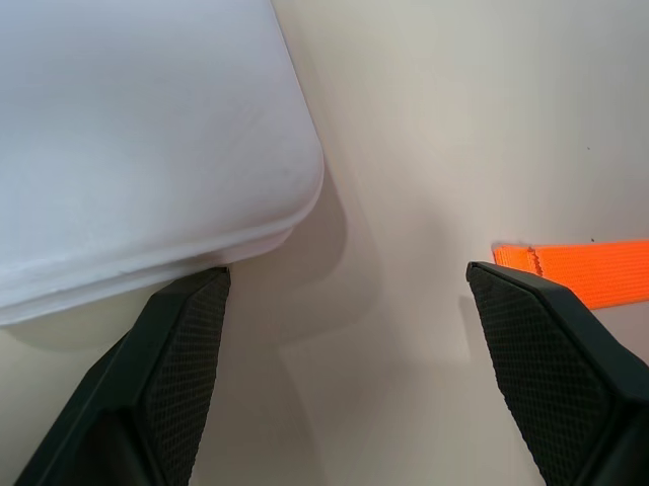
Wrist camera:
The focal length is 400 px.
<question>Need the farther of the point at (552, 247) and the point at (175, 366) from the camera.</question>
<answer>The point at (552, 247)</answer>
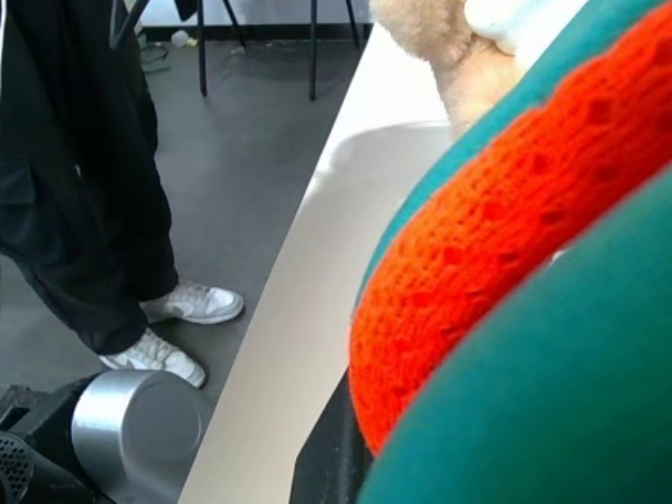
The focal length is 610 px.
<question>Need the farther of the point at (336, 208) and the point at (342, 399) from the camera.</question>
<answer>The point at (336, 208)</answer>
